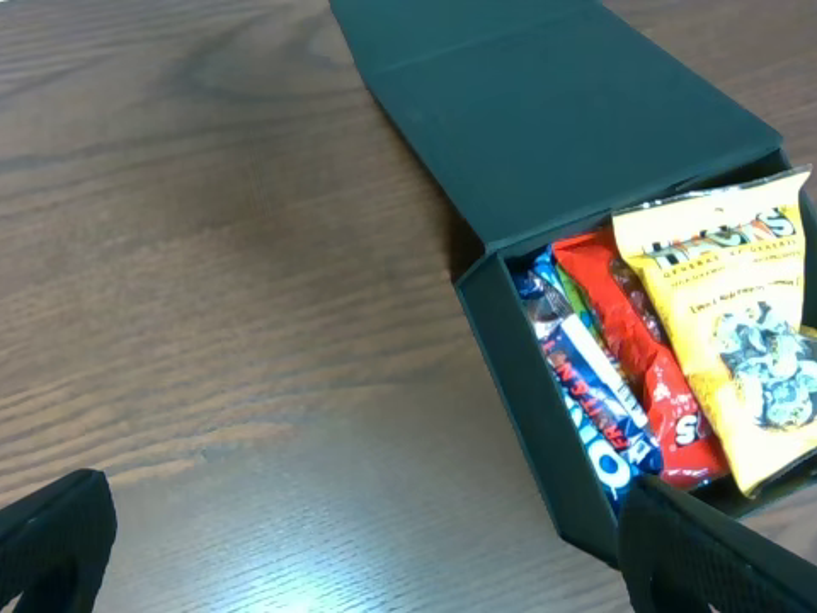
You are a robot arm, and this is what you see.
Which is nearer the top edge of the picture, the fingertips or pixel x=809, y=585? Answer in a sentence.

The fingertips are closer to the top edge than pixel x=809, y=585.

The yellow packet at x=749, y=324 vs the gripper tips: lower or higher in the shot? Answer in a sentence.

In the shot, the yellow packet at x=749, y=324 appears higher than the gripper tips.

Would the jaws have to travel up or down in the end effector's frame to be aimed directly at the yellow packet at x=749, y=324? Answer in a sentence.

For pointing at the yellow packet at x=749, y=324, the required vertical shift in the tool frame is down.

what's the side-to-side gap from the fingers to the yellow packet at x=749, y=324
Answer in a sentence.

The side-to-side move that centers the gripper on the yellow packet at x=749, y=324 is 22.4cm right.

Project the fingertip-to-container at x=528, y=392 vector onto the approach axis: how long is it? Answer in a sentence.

The along-axis distance from the fingertips to the container at x=528, y=392 works out to 20.4cm.

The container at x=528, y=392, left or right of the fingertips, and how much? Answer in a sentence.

The left/right gap between the gripper fingers and the container at x=528, y=392 measures 10.0cm right.

